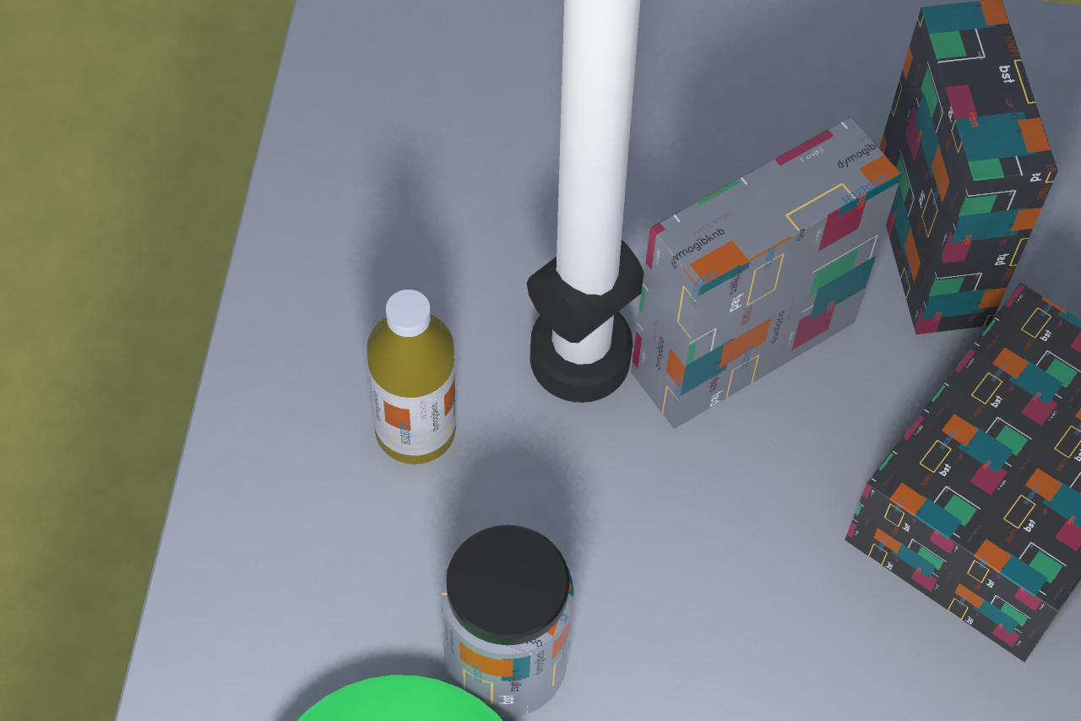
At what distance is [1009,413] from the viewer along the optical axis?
1.464m

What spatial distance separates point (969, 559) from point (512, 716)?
1.101 feet

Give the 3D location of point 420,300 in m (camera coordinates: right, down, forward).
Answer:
(-0.081, -0.041, 1.403)

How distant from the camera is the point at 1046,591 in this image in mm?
1399

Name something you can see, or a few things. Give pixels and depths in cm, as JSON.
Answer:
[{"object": "bottle", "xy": [412, 381], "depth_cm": 143.1}]

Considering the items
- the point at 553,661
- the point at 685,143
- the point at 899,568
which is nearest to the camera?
the point at 553,661

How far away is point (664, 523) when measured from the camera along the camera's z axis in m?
1.524

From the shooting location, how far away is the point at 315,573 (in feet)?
4.915

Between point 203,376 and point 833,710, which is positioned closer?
point 833,710

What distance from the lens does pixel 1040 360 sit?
1.486m

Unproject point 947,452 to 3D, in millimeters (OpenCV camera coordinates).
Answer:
(287, 65, 1448)

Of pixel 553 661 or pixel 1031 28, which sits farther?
pixel 1031 28

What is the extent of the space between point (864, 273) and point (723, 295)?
173mm

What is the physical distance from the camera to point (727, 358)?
1.510 m

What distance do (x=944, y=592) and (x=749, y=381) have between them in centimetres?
22.1

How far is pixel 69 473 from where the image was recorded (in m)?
2.261

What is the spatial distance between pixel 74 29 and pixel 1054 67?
130.9cm

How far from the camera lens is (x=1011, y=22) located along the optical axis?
5.766 ft
